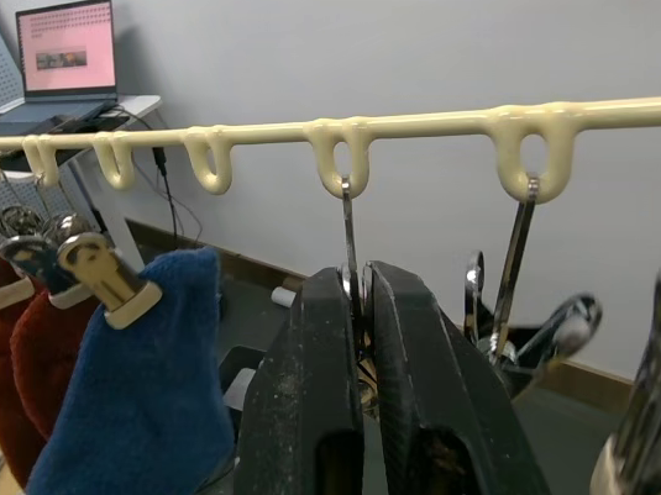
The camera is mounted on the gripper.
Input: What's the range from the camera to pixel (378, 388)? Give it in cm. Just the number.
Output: 7.8
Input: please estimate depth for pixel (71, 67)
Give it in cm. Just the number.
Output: 119.1
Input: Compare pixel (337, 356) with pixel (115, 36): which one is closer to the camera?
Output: pixel (337, 356)
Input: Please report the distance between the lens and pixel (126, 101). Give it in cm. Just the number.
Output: 112.0
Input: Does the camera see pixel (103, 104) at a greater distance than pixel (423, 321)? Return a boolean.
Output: True
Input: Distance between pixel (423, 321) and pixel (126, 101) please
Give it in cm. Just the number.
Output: 121.1
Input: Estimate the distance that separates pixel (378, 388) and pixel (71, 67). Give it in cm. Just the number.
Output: 138.7
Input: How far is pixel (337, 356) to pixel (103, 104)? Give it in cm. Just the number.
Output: 122.4
